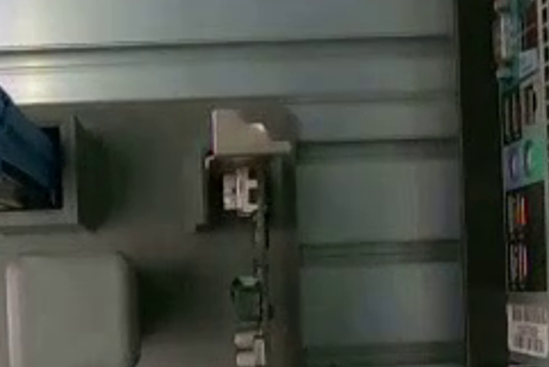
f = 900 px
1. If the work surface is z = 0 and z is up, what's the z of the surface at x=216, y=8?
0.0 cm
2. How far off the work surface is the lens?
34.7 cm
